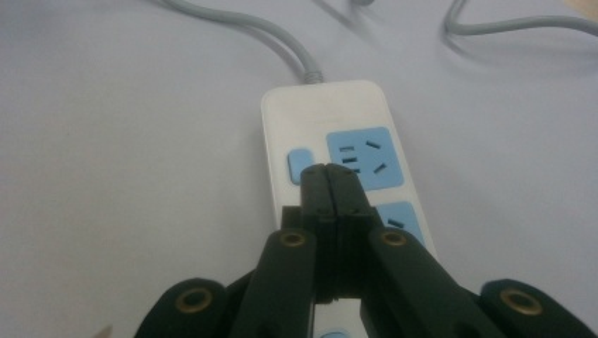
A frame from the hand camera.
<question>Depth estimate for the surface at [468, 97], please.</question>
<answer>8.4 inches</answer>
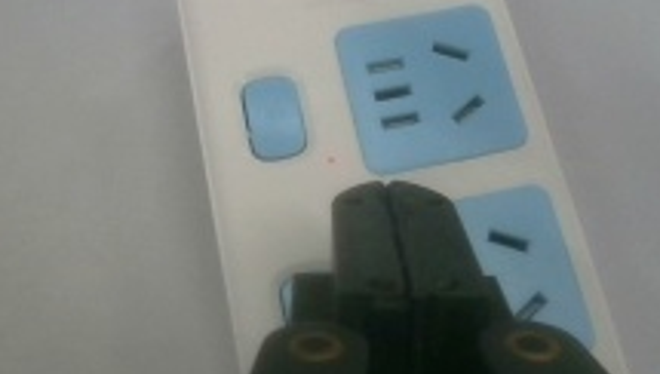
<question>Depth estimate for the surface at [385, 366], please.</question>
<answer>3.1 inches</answer>
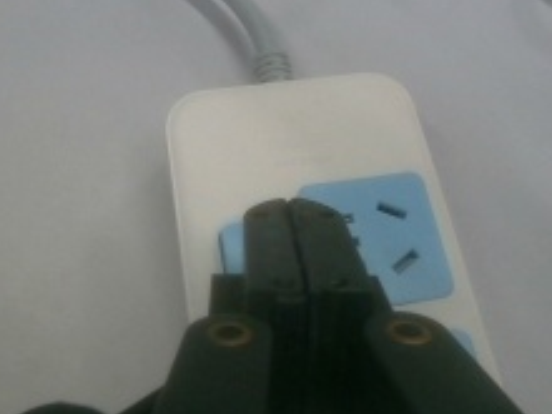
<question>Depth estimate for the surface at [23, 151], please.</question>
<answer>6.7 inches</answer>
